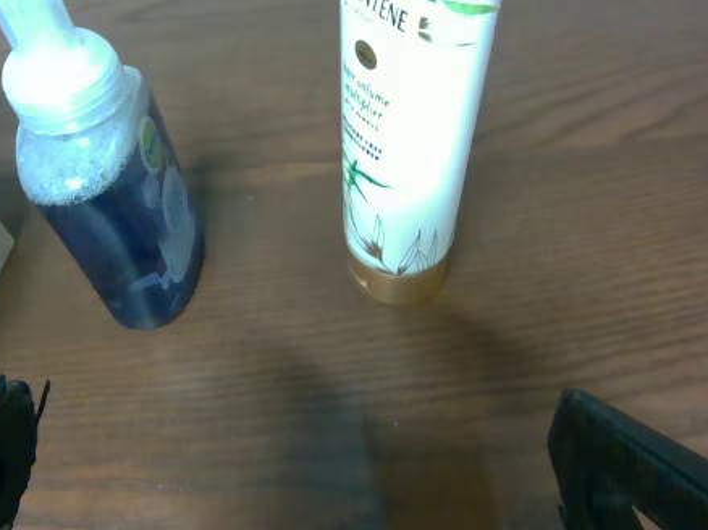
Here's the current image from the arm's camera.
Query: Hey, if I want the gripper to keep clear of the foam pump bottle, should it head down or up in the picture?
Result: down
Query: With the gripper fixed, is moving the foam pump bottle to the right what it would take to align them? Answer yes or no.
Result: Yes
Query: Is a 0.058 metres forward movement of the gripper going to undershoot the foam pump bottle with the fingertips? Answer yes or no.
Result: Yes
